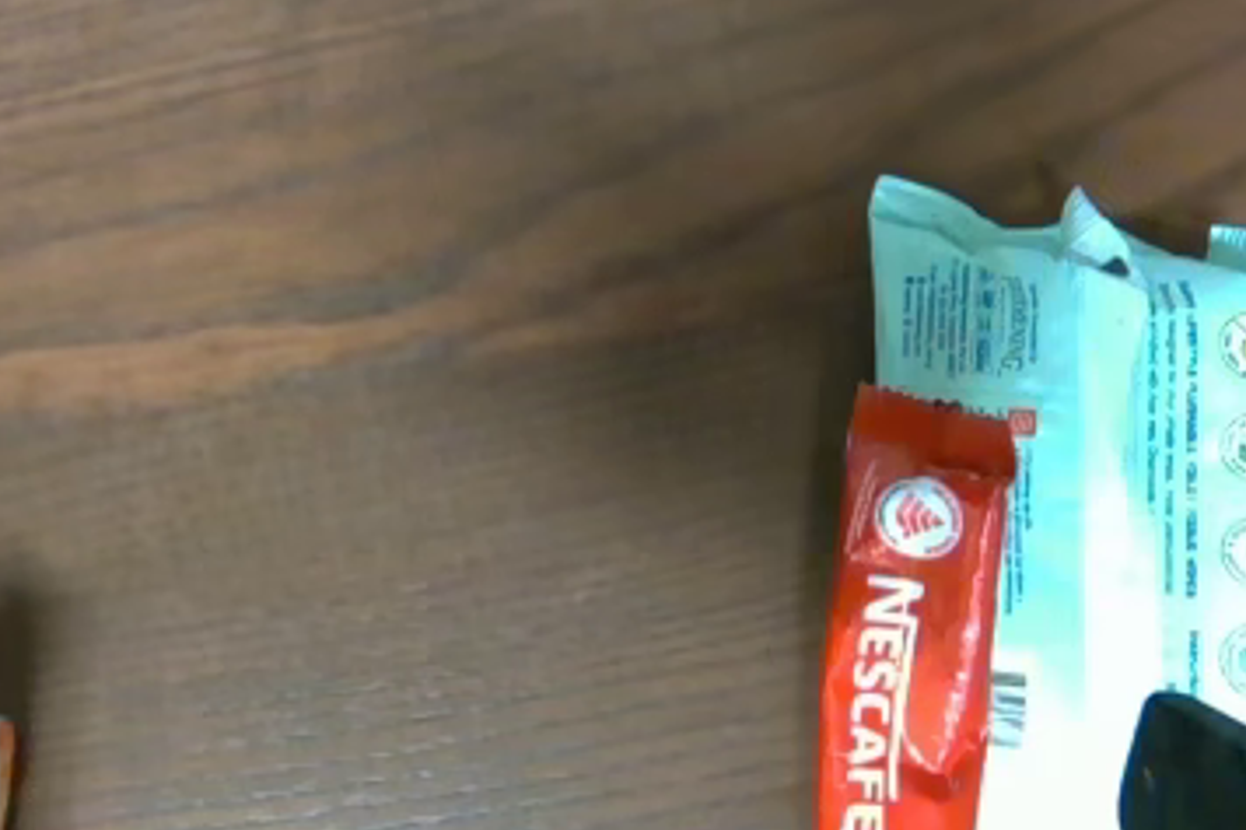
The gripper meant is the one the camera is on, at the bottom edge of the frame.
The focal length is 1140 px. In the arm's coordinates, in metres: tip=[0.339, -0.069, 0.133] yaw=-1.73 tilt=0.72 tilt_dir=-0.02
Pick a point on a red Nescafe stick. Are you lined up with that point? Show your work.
Red Nescafe stick: at (908, 716)
Where the gripper would land if it went straight down: (610, 761)
Error right in the picture ≈ 0.053 m
Error up in the picture ≈ 0.009 m
Picture right, in the arm's axes = (cos(yaw), sin(yaw)) = (cos(-1.73), sin(-1.73)) = (-0.159, -0.987)
Picture up, in the arm's axes = (-sin(yaw), cos(yaw)) = (0.987, -0.159)
Move = error right × picture right + error up × picture up = 0.053 × (-0.159, -0.987) + 0.009 × (0.987, -0.159) = (0.000, -0.054) m
Goal = tip + move = (0.339, -0.069) + (0.000, -0.054) = (0.339, -0.123) m
Length of the move = √(0.000² + (-0.054)²) = 0.054 m
Lined up (within 0.02 m)? 0.054 ≥ 0.02, so no
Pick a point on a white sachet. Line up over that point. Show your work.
White sachet: at (1156, 558)
Where the gripper would land if it went straight down: (610, 761)
Error right in the picture ≈ 0.100 m
Error up in the picture ≈ 0.036 m
Picture right, in the arm's axes = (cos(yaw), sin(yaw)) = (cos(-1.73), sin(-1.73)) = (-0.159, -0.987)
Picture up, in the arm's axes = (-sin(yaw), cos(yaw)) = (0.987, -0.159)
Move = error right × picture right + error up × picture up = 0.100 × (-0.159, -0.987) + 0.036 × (0.987, -0.159) = (0.020, -0.104) m
Goal = tip + move = (0.339, -0.069) + (0.020, -0.104) = (0.359, -0.173) m
Length of the move = √(0.020² + (-0.104)²) = 0.106 m
Lined up before moving (within 0.02 m)? 0.106 ≥ 0.02, so no
